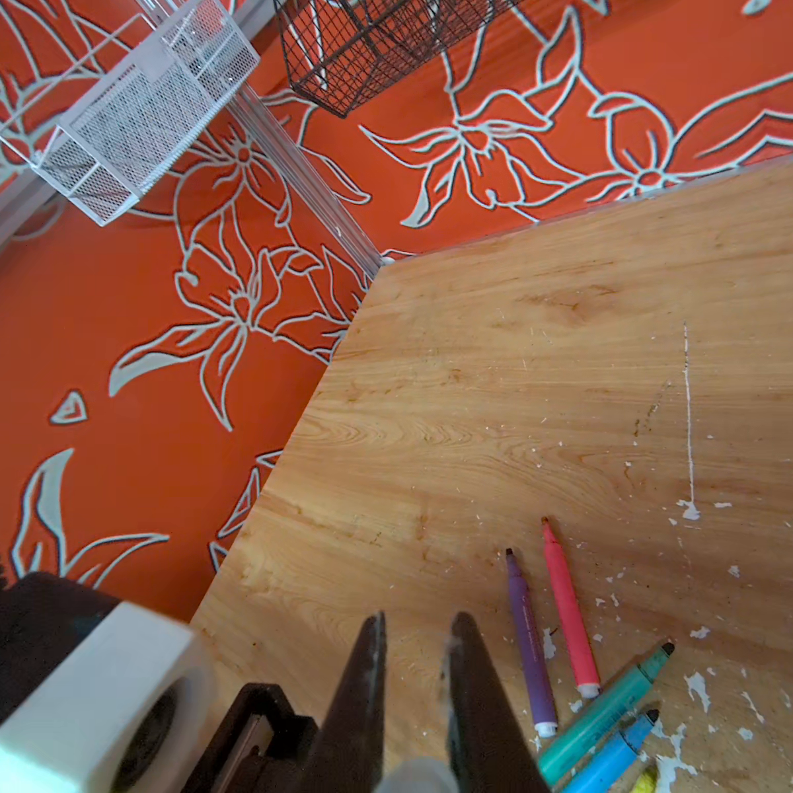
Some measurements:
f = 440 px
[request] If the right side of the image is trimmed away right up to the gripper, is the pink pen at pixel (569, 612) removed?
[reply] yes
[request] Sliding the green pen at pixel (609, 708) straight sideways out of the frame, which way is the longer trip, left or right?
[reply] left
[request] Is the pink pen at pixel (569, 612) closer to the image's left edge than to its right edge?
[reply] no
